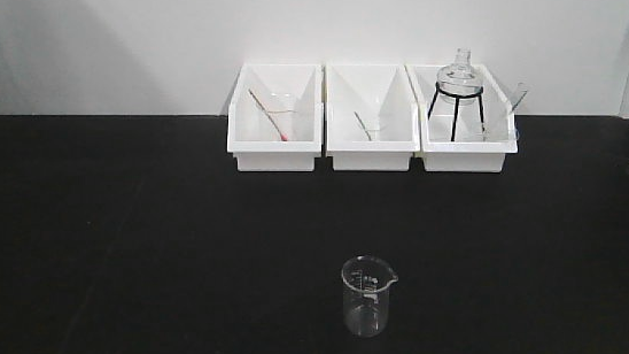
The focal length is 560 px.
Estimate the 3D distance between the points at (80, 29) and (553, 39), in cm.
91.7
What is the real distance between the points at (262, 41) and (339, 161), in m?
0.294
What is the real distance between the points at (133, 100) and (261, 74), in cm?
26.8
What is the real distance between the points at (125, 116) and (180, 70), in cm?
15.8
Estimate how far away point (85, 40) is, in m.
1.095
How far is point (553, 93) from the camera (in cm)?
114.6
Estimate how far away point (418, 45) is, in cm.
108.8
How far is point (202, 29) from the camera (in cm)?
107.4
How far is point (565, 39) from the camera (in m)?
1.100
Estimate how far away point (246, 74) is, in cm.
109.3
